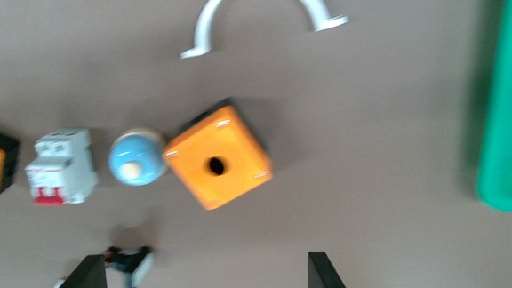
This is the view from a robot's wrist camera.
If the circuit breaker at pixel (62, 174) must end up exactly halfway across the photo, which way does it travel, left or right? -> Right.
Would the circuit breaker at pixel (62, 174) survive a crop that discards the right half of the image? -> Yes.
